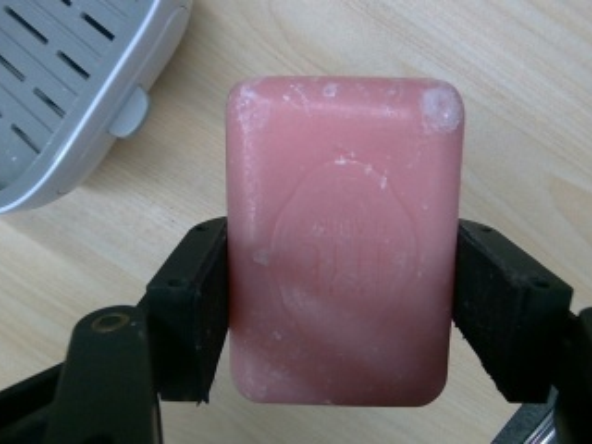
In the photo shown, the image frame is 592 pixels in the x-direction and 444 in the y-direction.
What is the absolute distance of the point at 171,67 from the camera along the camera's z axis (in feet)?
0.599

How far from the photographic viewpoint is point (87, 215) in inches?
7.67

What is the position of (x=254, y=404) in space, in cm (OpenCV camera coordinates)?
(-2.1, 9.3, 20.6)

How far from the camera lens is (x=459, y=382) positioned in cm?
19.9

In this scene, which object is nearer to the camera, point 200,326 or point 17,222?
point 200,326

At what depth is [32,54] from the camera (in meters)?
0.149

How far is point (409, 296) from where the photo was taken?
8.5 centimetres

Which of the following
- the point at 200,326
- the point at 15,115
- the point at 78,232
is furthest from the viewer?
the point at 78,232

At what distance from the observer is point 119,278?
19.9 cm

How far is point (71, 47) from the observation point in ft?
0.477

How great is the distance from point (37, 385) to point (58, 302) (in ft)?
0.517

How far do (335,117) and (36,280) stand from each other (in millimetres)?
189

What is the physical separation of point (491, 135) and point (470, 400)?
0.131 meters

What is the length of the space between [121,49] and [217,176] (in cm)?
7.4

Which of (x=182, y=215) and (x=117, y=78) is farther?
(x=182, y=215)

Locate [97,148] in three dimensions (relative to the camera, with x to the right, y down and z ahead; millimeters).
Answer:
(-71, -26, 145)

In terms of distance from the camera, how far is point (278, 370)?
0.089m
